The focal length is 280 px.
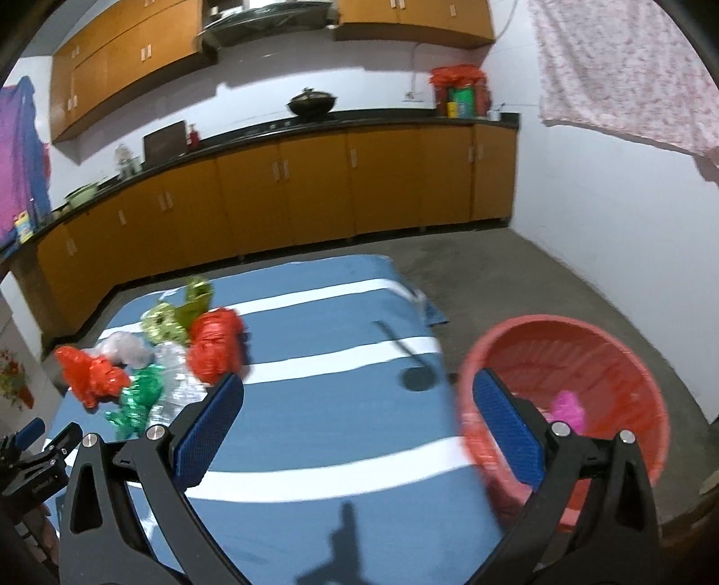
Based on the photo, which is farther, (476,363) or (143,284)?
(143,284)

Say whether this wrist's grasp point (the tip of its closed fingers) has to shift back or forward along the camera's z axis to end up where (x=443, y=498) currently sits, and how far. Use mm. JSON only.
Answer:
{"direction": "forward", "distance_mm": 24}

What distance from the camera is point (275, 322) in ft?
1.150

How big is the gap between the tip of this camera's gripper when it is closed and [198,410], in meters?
0.077

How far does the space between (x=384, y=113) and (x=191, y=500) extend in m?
2.205

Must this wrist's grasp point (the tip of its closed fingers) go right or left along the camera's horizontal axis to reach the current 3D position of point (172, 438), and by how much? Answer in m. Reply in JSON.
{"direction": "left", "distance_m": 0.056}

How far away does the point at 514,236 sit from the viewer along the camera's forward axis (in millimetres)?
1707

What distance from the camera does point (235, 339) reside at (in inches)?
10.60

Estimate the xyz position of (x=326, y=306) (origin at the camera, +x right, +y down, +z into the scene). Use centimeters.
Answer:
(-4.4, 1.7, 36.8)

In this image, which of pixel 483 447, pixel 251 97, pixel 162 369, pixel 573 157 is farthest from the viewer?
pixel 251 97

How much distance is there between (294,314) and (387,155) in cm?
136.8

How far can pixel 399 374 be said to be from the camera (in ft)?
0.857

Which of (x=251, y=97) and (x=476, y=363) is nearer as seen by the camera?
(x=476, y=363)

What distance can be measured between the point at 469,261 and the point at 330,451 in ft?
4.711

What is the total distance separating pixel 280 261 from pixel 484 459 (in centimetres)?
159.0

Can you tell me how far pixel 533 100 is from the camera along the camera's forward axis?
3.772ft

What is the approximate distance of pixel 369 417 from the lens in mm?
225

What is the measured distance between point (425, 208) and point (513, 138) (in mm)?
823

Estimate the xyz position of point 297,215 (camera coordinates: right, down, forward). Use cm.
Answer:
(-36.4, -45.5, 155.1)

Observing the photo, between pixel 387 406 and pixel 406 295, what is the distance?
188 mm

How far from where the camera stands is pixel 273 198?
1.468 metres

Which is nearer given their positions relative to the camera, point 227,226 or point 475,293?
point 475,293

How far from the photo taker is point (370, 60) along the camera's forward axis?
150.3 centimetres

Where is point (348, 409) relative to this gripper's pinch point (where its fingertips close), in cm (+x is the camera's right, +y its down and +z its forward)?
(-1.1, 6.8, 10.6)

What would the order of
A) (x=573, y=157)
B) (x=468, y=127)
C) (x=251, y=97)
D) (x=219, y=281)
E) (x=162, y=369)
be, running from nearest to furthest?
(x=162, y=369) → (x=219, y=281) → (x=573, y=157) → (x=468, y=127) → (x=251, y=97)

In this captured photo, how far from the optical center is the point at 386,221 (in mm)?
1664

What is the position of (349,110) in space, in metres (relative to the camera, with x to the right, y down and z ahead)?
(-0.073, -1.326, 1.701)
